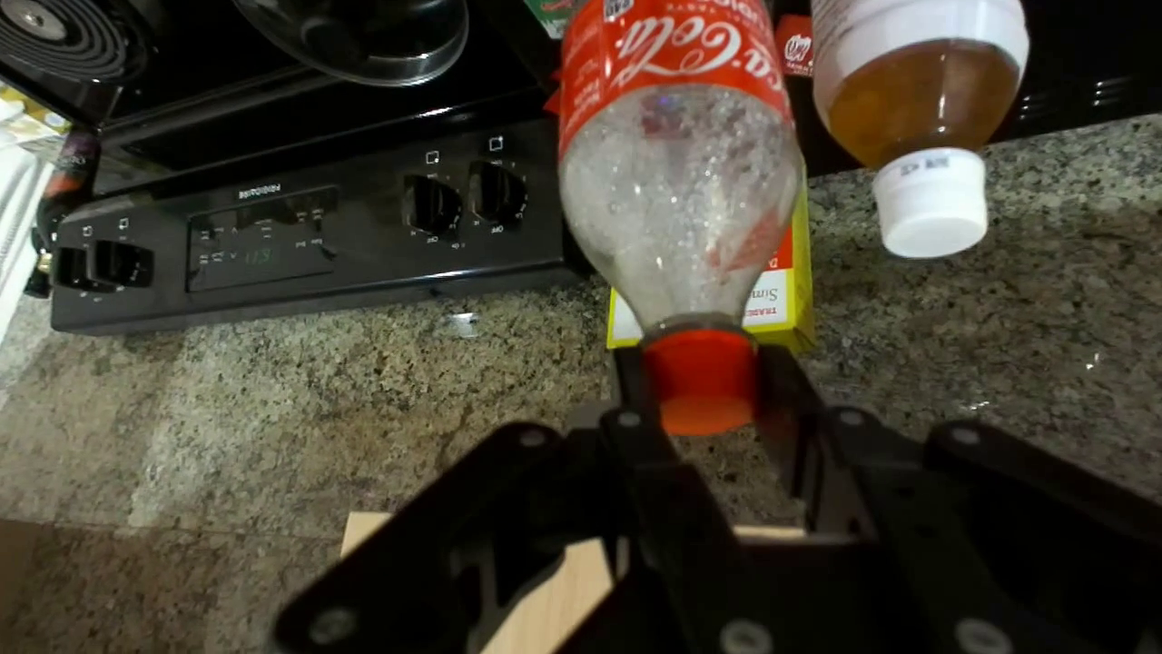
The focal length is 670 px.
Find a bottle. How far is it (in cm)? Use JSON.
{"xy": [675, 148], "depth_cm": 17.2}
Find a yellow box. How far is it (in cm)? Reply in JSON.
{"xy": [781, 314], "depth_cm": 42.1}
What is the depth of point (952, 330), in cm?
51.2
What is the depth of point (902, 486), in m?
0.10
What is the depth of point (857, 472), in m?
0.10
